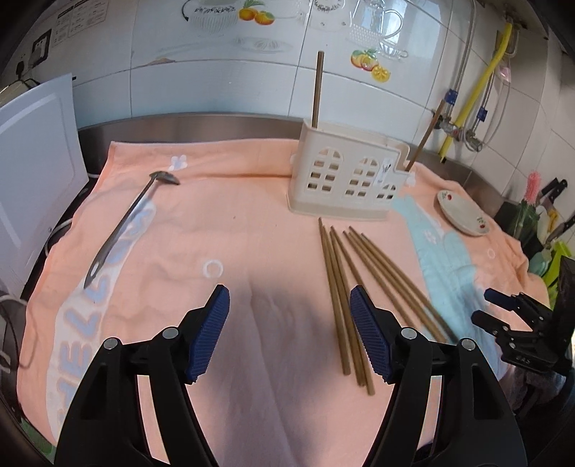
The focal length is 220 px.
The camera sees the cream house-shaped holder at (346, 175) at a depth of 318 mm.
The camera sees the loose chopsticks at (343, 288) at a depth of 266 mm.
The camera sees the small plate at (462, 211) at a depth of 492 mm.
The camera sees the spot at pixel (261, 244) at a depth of 297 mm.
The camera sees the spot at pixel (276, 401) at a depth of 158 mm.
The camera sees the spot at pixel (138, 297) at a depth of 197 mm.
